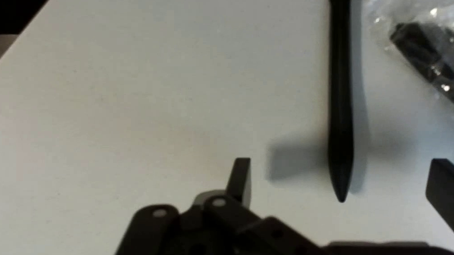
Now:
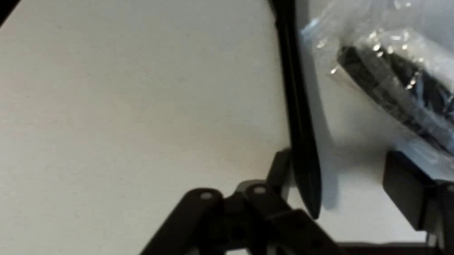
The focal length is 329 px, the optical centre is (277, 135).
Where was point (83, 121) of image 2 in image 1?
[122, 100]
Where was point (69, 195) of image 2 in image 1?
[102, 179]
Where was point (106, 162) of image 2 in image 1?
[143, 144]
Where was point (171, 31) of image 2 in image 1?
[221, 5]
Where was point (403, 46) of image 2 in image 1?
out of view
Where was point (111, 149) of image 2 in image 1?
[150, 130]
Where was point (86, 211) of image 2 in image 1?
[119, 197]
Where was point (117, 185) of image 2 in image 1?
[154, 169]
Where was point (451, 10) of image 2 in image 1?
out of view
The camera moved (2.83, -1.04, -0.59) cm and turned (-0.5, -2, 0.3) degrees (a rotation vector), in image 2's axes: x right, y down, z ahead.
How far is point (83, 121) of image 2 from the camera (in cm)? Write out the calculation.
Same point in image 1: (122, 100)
Lens distortion: small
Corrected for the turn = (122, 100) rotated by (0.5, 2, -0.3) degrees = (135, 98)
Parallax in x = 135 - 83 = 52 px
Pixels from centre = 135 - 277 = -142 px
Depth = (focal length * move right - pixels from centre * move ahead) / parallax = (329 * 2.83 - (-142) * (-0.59)) / 52 = (931.07 - 83.78) / 52 = 847.29 / 52 = 16.3 cm
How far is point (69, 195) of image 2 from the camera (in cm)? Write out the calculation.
Same point in image 1: (102, 179)
Lens distortion: small
Corrected for the turn = (102, 179) rotated by (0.5, 2, -0.3) degrees = (117, 176)
Parallax in x = 117 - 69 = 48 px
Pixels from centre = 117 - 277 = -160 px
Depth = (focal length * move right - pixels from centre * move ahead) / parallax = (329 * 2.83 - (-160) * (-0.59)) / 48 = (931.07 - 94.4) / 48 = 836.67 / 48 = 17.4 cm
